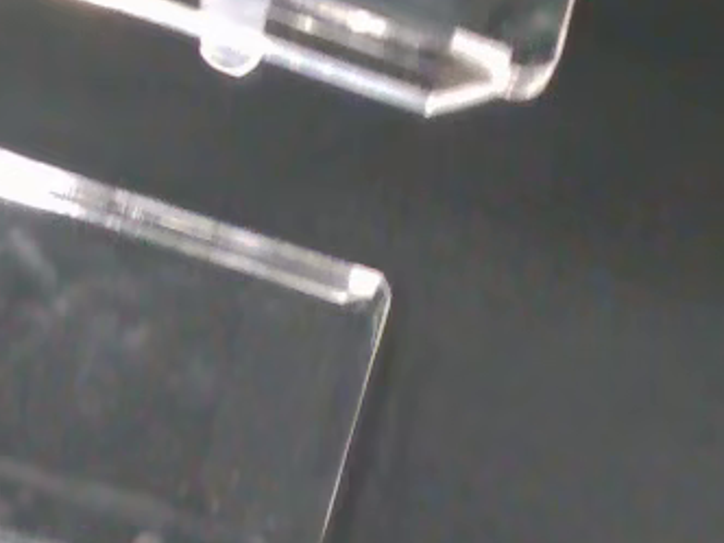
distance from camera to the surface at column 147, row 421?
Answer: About 12.5 inches.
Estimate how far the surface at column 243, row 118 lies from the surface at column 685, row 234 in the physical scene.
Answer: About 5.1 inches.
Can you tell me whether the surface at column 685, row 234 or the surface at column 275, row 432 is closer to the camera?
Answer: The surface at column 275, row 432.
